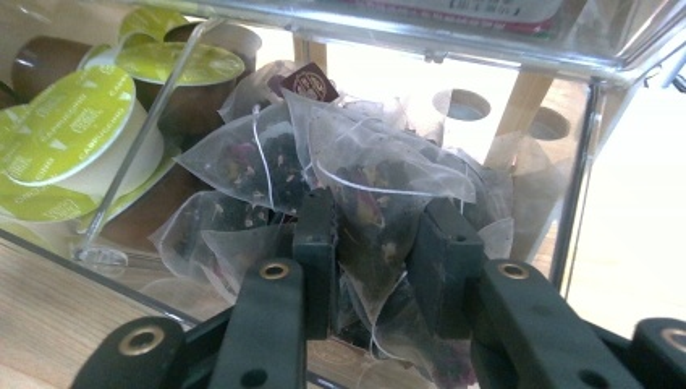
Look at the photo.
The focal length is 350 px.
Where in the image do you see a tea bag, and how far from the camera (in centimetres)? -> (364, 183), 9.4 cm
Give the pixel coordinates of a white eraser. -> I don't see the white eraser anywhere in the frame.
